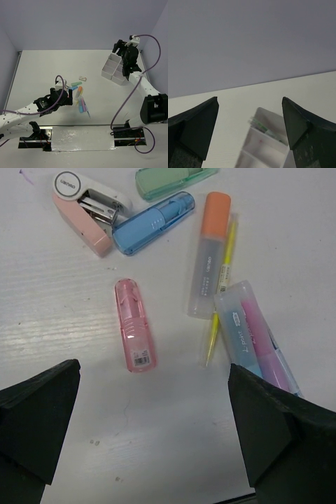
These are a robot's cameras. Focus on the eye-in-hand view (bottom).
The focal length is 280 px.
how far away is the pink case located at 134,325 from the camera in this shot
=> 0.243 meters
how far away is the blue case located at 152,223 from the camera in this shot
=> 0.247 meters
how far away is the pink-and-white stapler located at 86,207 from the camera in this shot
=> 0.232 meters
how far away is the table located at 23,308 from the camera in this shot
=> 0.239 meters
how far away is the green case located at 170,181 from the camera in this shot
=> 0.252 meters
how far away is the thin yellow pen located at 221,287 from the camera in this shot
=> 0.267 meters
